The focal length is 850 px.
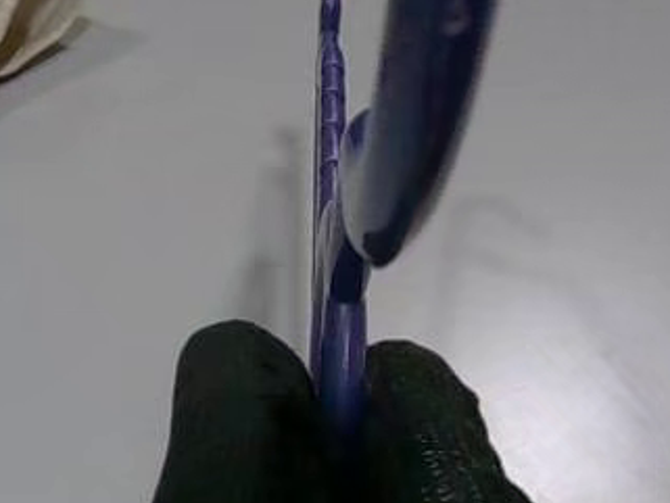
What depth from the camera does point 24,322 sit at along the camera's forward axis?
24.1 cm

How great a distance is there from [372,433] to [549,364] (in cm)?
16.7

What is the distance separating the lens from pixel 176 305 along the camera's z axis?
0.249m

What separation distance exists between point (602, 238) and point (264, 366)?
0.718ft

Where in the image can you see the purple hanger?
[422, 30]

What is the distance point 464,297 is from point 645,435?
63 mm

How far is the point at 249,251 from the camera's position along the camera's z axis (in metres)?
0.270

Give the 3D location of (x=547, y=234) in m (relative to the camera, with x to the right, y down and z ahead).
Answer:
(0.068, -0.005, 0.281)

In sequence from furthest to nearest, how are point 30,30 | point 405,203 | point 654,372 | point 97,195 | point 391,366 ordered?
point 30,30, point 97,195, point 654,372, point 391,366, point 405,203

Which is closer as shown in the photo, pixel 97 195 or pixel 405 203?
pixel 405 203

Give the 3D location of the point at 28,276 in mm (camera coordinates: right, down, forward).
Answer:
(-97, 8, 258)

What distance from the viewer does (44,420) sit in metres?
0.212

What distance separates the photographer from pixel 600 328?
24.7 cm

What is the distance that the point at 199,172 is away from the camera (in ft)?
1.002

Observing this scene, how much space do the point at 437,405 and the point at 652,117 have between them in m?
0.292

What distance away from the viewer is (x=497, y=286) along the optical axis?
26.0cm

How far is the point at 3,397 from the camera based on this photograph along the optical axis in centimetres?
21.7

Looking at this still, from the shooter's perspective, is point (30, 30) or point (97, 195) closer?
point (97, 195)
